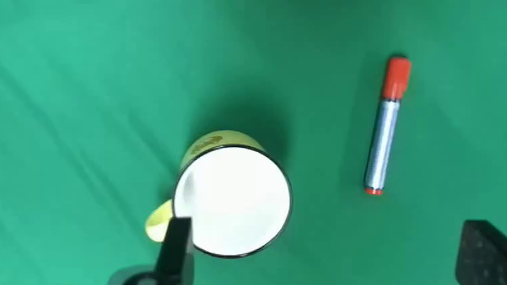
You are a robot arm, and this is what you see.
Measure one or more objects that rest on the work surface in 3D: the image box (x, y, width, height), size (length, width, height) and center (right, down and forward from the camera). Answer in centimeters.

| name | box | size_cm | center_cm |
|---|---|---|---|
| red marker pen | [364, 57, 47, 138] | [12.6, 2.0, 1.7] | [12.3, -1.4, 47.4] |

